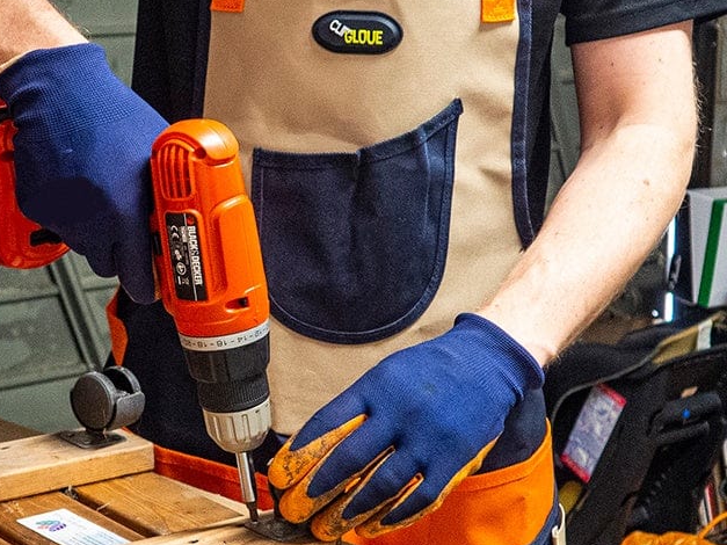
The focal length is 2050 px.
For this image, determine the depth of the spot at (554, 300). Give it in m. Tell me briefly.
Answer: Approximately 1.55 m.
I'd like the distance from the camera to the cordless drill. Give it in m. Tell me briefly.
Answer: 1.45 m.
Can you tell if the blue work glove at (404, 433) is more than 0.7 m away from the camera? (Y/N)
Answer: Y
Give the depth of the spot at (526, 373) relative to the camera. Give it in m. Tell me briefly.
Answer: It's 1.50 m away.
